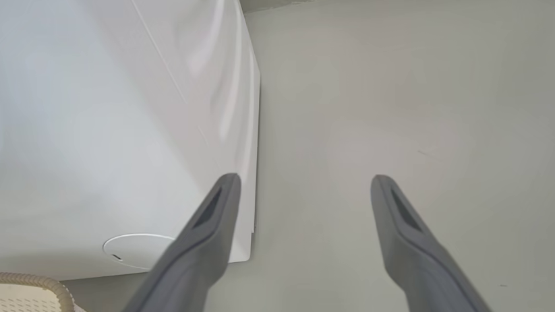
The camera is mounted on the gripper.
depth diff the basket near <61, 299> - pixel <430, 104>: -21.9 centimetres
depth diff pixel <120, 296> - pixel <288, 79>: -22.7 centimetres
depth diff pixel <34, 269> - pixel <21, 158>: 17.2 centimetres
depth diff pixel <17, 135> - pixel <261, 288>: -17.9 centimetres
